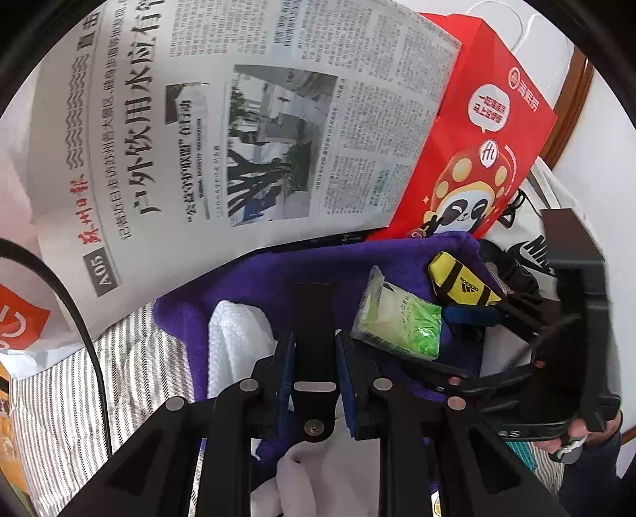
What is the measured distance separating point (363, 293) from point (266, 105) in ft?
0.558

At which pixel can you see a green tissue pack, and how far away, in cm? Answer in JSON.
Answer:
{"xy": [400, 322], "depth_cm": 18.4}

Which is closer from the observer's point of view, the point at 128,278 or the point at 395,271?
the point at 128,278

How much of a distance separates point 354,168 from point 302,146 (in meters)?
0.046

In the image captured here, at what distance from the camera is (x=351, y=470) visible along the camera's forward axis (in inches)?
4.14

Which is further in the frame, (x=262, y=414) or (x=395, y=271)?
(x=395, y=271)

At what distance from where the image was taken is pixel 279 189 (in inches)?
6.04

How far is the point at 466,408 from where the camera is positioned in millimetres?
60

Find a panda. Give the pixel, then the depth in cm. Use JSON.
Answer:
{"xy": [465, 206], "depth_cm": 24.1}

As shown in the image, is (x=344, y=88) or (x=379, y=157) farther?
(x=379, y=157)

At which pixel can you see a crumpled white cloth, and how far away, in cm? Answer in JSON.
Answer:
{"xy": [235, 337], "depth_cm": 13.1}

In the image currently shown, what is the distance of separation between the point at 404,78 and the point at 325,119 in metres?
0.068

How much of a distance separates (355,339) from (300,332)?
83 millimetres

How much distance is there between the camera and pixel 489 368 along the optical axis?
180 mm

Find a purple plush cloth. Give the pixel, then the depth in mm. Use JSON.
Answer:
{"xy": [245, 286], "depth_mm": 176}

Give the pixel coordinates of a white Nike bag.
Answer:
(532, 247)

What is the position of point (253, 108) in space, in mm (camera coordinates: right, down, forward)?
(-33, -93, 109)

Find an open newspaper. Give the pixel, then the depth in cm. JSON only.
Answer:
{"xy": [238, 138], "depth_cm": 11.9}

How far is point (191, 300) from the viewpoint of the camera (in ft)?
0.485

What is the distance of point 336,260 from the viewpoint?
0.209 m

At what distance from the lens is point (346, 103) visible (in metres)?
0.124

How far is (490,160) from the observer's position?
197 millimetres

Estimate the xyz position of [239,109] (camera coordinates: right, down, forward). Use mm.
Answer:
(-41, -91, 106)
